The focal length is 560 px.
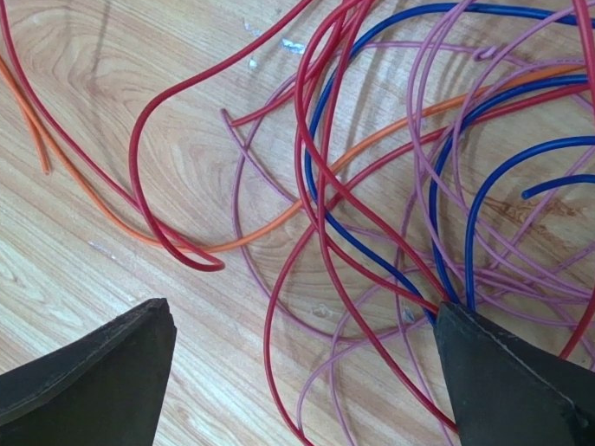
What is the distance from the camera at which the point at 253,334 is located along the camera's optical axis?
0.18 meters

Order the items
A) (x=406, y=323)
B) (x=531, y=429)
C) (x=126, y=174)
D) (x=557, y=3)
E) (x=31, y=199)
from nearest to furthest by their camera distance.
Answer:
(x=531, y=429)
(x=557, y=3)
(x=406, y=323)
(x=126, y=174)
(x=31, y=199)

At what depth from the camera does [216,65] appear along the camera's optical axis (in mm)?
160

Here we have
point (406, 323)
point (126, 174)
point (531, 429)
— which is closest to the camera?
point (531, 429)

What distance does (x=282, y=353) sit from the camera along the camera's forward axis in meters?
0.18

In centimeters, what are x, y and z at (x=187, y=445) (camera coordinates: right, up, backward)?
(-4.2, -8.5, -21.1)

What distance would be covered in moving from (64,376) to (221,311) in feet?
0.31

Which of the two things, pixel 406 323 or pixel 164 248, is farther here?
pixel 164 248

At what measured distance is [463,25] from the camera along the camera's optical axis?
0.428ft

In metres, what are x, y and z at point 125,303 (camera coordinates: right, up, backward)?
(-0.063, -0.030, -0.204)

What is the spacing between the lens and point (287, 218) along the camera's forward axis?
6.49 inches

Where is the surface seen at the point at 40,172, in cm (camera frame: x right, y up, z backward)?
(-9.2, 1.8, -20.4)

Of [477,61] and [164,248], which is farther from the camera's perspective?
[164,248]

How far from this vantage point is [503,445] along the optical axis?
4.08 inches

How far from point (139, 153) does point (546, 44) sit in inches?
4.80

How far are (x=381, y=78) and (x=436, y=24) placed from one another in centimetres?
1.8

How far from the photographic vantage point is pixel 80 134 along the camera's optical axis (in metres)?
0.19

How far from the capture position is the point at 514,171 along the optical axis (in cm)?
13.4

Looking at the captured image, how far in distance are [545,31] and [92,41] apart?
0.13 m

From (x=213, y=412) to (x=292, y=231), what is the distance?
0.08m

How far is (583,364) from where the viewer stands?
0.457ft

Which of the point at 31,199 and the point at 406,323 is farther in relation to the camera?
the point at 31,199

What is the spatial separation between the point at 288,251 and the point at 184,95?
56mm
